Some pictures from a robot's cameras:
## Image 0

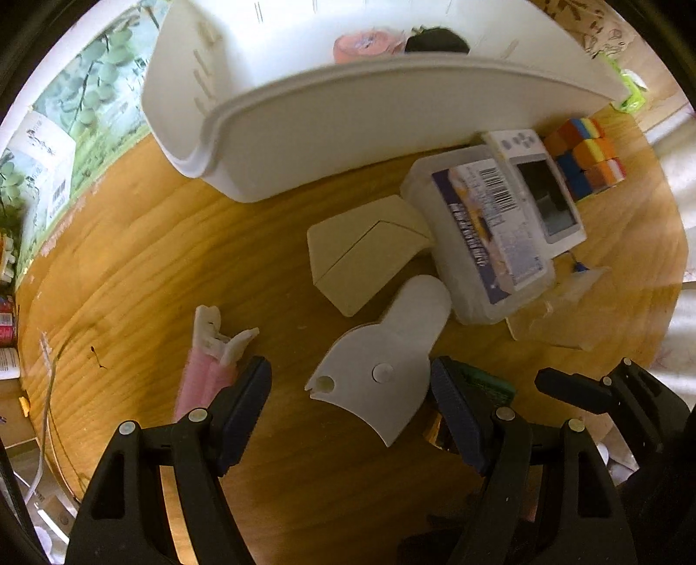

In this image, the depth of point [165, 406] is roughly 13.3 cm.
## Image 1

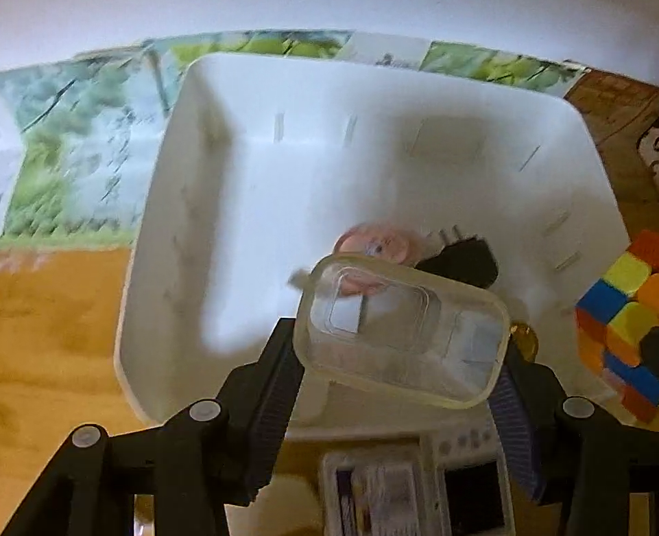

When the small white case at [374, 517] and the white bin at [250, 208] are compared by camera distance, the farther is the white bin.
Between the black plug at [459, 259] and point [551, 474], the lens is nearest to point [551, 474].
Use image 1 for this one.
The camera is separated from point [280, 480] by 22.2 cm.
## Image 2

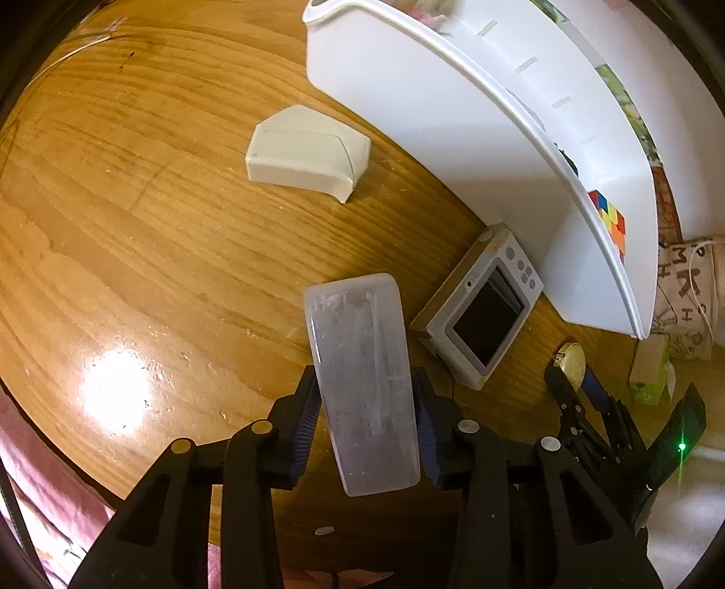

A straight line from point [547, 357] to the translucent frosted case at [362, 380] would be 19.4 cm long.
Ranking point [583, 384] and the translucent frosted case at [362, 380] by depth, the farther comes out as point [583, 384].
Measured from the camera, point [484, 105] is 8.7 cm away.
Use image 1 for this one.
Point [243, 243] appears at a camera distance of 30.4 cm.
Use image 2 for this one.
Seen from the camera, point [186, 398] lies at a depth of 12.3 cm.
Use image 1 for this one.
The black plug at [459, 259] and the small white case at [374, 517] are 18.2 cm apart.
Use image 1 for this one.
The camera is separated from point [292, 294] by 29.3 cm.
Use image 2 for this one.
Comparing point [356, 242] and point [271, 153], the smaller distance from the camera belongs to point [271, 153].
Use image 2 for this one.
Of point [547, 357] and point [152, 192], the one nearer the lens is point [152, 192].
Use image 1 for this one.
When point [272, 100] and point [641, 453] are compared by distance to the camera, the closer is point [641, 453].
